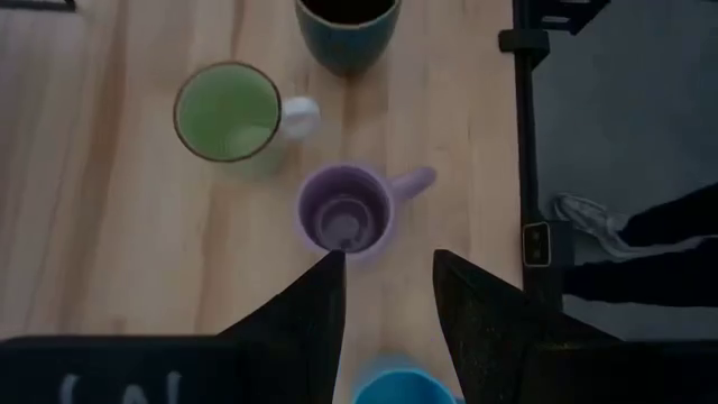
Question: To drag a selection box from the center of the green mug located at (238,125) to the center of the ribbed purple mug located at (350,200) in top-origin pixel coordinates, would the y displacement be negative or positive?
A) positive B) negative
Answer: A

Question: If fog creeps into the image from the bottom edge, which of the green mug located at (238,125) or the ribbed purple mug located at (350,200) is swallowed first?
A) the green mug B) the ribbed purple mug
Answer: B

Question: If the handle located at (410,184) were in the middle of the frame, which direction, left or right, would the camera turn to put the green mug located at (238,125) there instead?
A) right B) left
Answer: B

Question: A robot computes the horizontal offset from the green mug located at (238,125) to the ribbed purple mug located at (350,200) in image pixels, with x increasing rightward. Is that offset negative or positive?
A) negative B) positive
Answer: B

